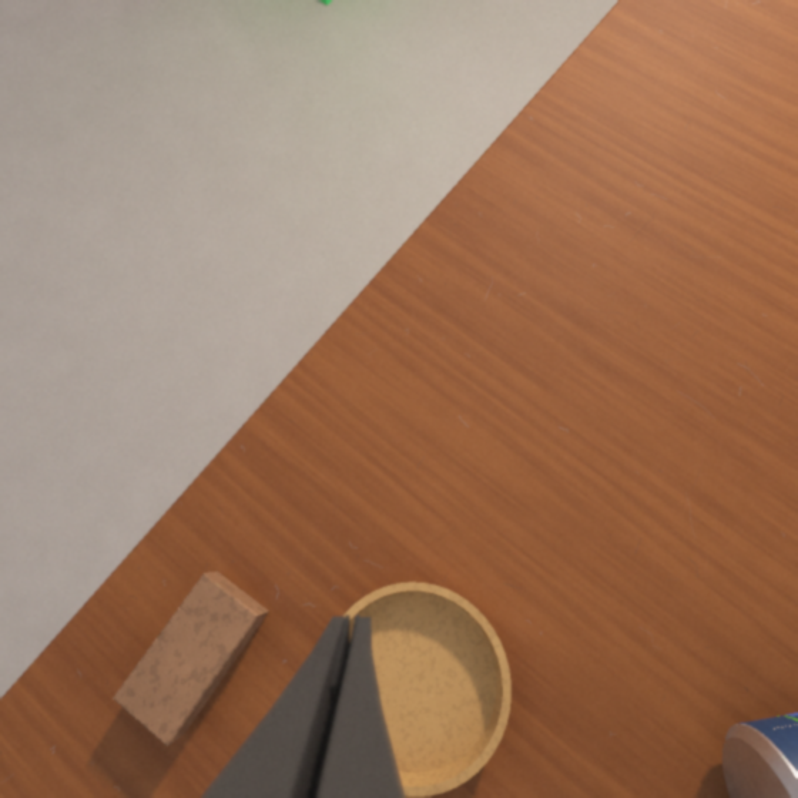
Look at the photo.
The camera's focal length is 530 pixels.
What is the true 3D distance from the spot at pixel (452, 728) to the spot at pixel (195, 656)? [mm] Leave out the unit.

122

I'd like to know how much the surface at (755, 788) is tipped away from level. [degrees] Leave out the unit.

90

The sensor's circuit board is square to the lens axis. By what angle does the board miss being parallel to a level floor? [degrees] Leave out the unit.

16

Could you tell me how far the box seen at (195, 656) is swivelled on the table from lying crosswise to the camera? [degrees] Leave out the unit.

56

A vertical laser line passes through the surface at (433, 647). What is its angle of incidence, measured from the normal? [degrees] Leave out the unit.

0

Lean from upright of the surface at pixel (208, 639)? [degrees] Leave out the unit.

90

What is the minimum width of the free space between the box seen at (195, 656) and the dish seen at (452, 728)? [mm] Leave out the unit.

34

